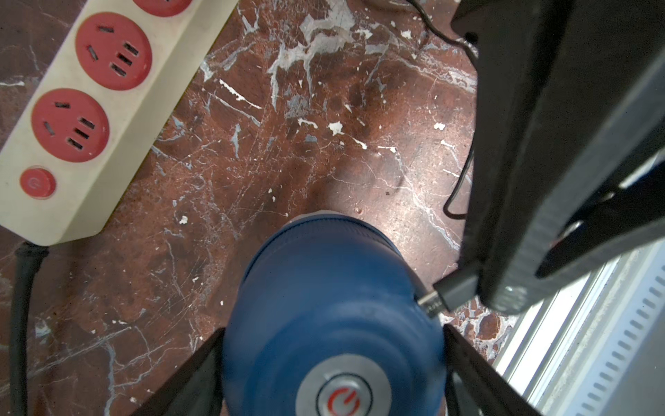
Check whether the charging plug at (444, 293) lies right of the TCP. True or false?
True.
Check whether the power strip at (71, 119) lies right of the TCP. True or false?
False.
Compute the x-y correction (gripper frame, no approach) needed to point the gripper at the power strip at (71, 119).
Aligning the claw with the power strip at (71, 119) in the gripper frame takes 14.1 cm left and 7.1 cm up.
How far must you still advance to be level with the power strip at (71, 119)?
7.1 cm forward.
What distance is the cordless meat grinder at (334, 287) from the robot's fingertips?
Around 3.6 cm to the cordless meat grinder at (334, 287).
